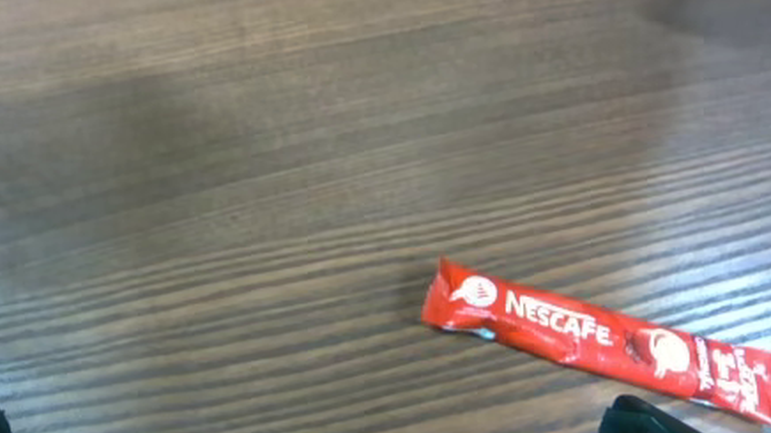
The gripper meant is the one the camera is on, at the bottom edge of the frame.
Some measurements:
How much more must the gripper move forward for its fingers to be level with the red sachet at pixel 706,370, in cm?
11.8 centimetres ahead.
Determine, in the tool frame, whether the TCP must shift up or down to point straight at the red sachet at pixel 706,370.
In the end effector's frame, the vertical direction toward the red sachet at pixel 706,370 is down.
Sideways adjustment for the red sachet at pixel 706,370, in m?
For the red sachet at pixel 706,370: 0.168 metres to the right.
